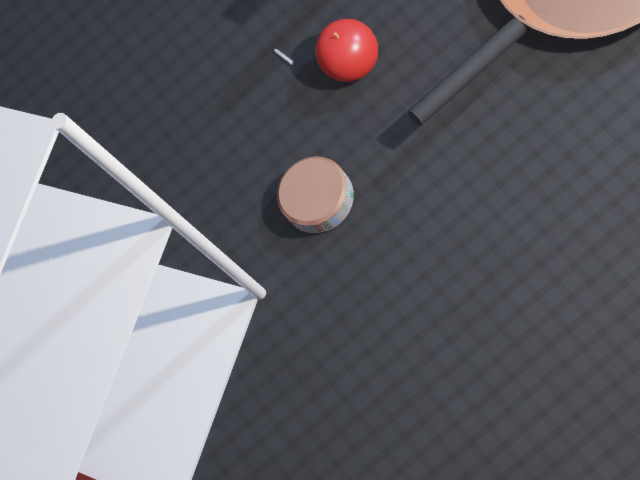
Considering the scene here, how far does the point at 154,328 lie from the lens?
1821mm

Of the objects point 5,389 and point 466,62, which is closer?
point 5,389

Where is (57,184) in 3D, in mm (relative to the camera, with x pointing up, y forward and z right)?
(69, 1937, -328)

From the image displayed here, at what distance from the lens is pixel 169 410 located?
1779mm

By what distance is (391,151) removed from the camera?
1.81 metres

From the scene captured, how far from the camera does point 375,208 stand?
70.42 inches

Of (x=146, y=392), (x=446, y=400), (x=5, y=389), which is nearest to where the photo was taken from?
(x=5, y=389)

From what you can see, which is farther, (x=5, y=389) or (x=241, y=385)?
(x=241, y=385)

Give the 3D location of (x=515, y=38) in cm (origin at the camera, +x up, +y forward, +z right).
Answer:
(22.9, 176.0, 22.2)

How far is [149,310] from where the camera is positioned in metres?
1.83

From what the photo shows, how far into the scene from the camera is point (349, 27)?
1.80 m

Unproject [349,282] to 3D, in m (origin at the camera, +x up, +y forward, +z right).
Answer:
(-0.048, 1.768, 0.034)

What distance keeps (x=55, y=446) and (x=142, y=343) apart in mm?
308

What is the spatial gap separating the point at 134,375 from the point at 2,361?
0.26m

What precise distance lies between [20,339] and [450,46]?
24.27 inches

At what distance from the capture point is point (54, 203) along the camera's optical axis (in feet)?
5.32

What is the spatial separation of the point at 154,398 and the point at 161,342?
0.07 metres

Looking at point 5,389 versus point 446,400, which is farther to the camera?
point 446,400

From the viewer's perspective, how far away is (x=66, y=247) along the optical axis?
5.248 ft

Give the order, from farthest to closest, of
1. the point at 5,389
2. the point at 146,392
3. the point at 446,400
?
1. the point at 146,392
2. the point at 446,400
3. the point at 5,389

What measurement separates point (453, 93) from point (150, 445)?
1.730 ft

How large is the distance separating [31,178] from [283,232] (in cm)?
52.3

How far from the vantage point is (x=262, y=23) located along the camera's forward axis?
6.303 ft
